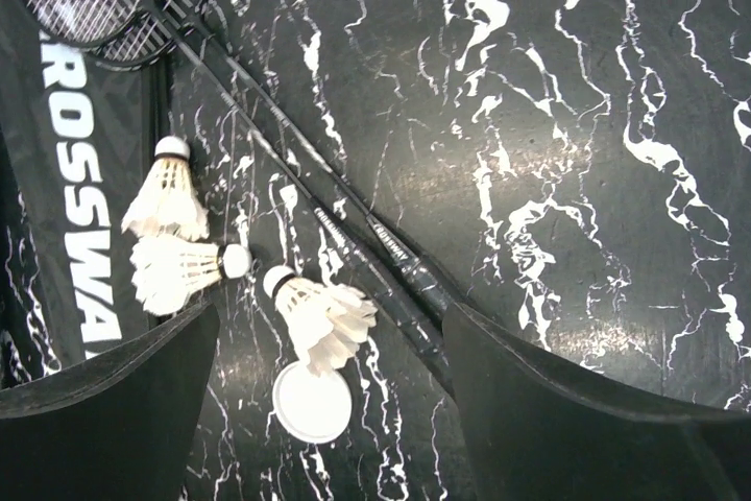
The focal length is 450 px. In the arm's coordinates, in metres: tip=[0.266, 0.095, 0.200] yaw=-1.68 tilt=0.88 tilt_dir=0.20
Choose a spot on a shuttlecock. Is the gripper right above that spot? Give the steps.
Shuttlecock: at (178, 265)
Spot straight below the gripper: (417, 276)
Error right in the image: about -0.177 m
Error up in the image: about 0.005 m
Image right, in the arm's axes = (cos(yaw), sin(yaw)) = (cos(-1.68), sin(-1.68)) = (-0.109, -0.994)
Image up, in the arm's axes = (-sin(yaw), cos(yaw)) = (0.994, -0.109)
Move = error right * image right + error up * image up = -0.177 * (-0.109, -0.994) + 0.005 * (0.994, -0.109) = (0.024, 0.175) m
Target = tip + move = (0.266, 0.095) + (0.024, 0.175) = (0.290, 0.270) m
Length of the move = sqrt(0.024^2 + 0.175^2) = 0.177 m
Lined up (within 0.02 m)? 0.177 >= 0.02, so no
